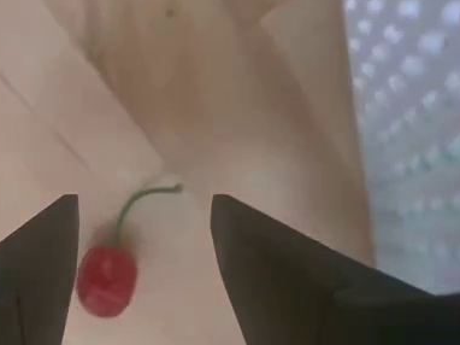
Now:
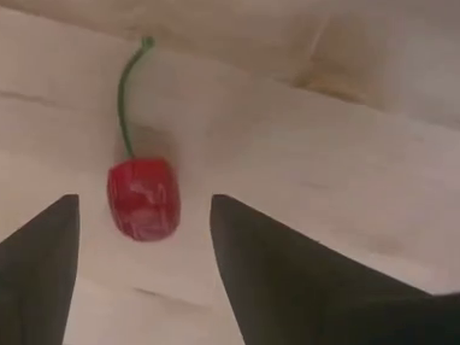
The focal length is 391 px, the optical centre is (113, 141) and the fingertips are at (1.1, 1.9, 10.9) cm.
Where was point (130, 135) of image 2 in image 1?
[123, 224]
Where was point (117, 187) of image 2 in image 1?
[93, 264]
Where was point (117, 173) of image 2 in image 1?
[97, 253]
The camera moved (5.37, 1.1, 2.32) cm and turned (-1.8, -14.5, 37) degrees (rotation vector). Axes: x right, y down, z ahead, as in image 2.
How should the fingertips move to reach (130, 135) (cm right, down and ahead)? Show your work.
In image 1: (123, 224)
Lens distortion: small
With the camera's turn undone = (123, 224) rotated by (1.8, 14.5, -37) degrees = (265, 160)
Disparity in x = 265 − 130 = 135 px
Pixels from centre = 265 − 113 = 152 px
Depth = (focal length × move right − pixels from centre × move ahead) ÷ disparity = (391 × 5.37 − 152 × 2.32) ÷ 135 = (2099.67 − 352.64) ÷ 135 = 1747.03 ÷ 135 = 12.9 cm
Right of the camera = (x − centre x) × depth ÷ focal length = (130 − 113) × 12.9 ÷ 391 = 0.6 cm
Down from the camera = (y − centre y) × depth ÷ focal length = (135 − 141) × 12.9 ÷ 391 = -0.2 cm
Offset = (right, down, depth) − fingertips = (0.6, -0.2, 12.9) − (1.1, 1.9, 10.9) = (-0.5, -2.1, 2.0) cm
Between the fingers? no
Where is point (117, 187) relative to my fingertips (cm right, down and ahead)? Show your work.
In image 1: (93, 264)
Lens distortion: small
With the camera's turn undone = (93, 264) rotated by (1.8, 14.5, -37) degrees = (264, 212)
Disparity in x = 264 − 117 = 147 px
Pixels from centre = 264 − 113 = 151 px
Depth = (focal length × move right − pixels from centre × move ahead) ÷ disparity = (391 × 5.37 − 151 × 2.32) ÷ 147 = (2099.67 − 350.32) ÷ 147 = 1749.35 ÷ 147 = 11.9 cm
Right of the camera = (x − centre x) × depth ÷ focal length = (117 − 113) × 11.9 ÷ 391 = 0.1 cm
Down from the camera = (y − centre y) × depth ÷ focal length = (187 − 141) × 11.9 ÷ 391 = 1.4 cm
Offset = (right, down, depth) − fingertips = (0.1, 1.4, 11.9) − (1.1, 1.9, 10.9) = (-1.0, -0.5, 1.0) cm
Between the fingers? maybe
